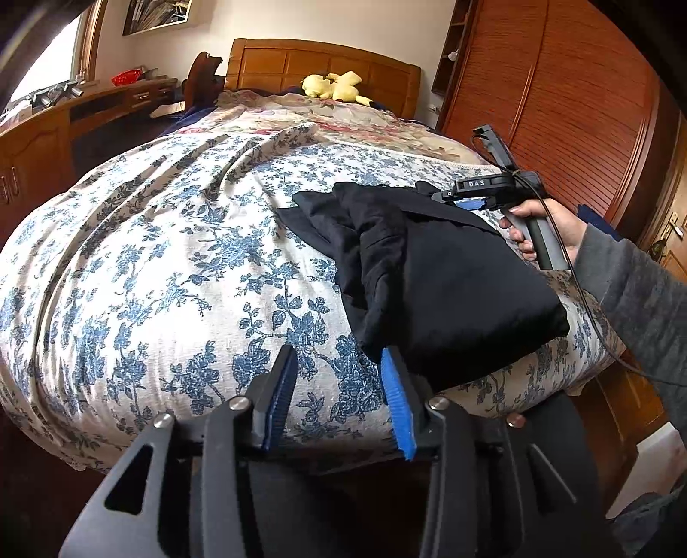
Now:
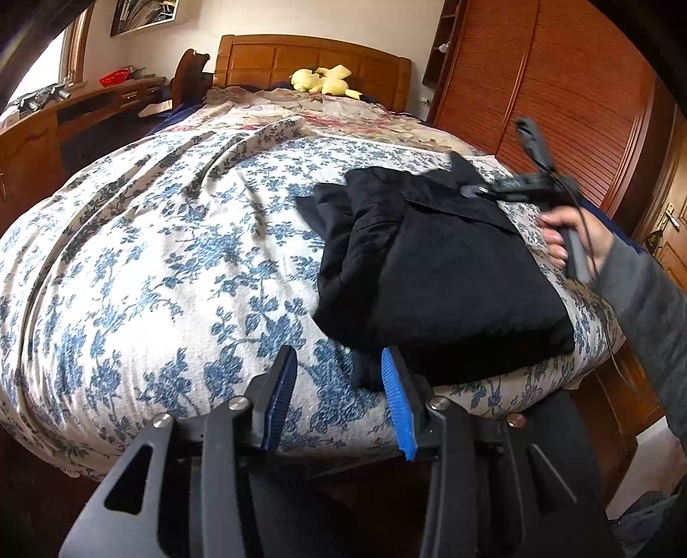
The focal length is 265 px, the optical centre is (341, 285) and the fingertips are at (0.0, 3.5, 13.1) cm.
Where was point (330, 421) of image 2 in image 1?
[349, 411]
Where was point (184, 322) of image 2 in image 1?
[212, 317]
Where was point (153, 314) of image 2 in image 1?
[181, 308]
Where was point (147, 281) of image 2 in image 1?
[173, 278]
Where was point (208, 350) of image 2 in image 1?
[236, 342]
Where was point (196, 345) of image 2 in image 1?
[225, 338]
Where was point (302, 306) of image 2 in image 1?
[324, 305]
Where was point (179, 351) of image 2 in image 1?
[207, 344]
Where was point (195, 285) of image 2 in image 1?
[221, 283]
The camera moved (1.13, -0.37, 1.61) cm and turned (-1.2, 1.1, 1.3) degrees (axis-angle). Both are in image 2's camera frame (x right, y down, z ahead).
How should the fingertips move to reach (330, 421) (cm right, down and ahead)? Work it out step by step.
In image 1: (349, 411)
Lens distortion: too large to triangulate
Estimated depth: about 15.2 cm
Right of the camera: about -0.7 cm
Down from the camera: about 8.7 cm
Offset = (right, down, depth) - fingertips = (-0.7, 8.7, 15.2) - (0.0, 3.5, 13.1) = (-0.7, 5.2, 2.1) cm
If I closed now, would that point be between the fingertips? no
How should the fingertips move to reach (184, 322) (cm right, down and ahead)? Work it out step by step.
In image 1: (212, 317)
Lens distortion: too large to triangulate
Estimated depth: about 15.4 cm
Right of the camera: about -10.6 cm
Down from the camera: about 2.5 cm
Offset = (right, down, depth) - fingertips = (-10.6, 2.5, 15.4) - (0.0, 3.5, 13.1) = (-10.6, -1.0, 2.3) cm
If I closed now, would that point be between the fingertips? no
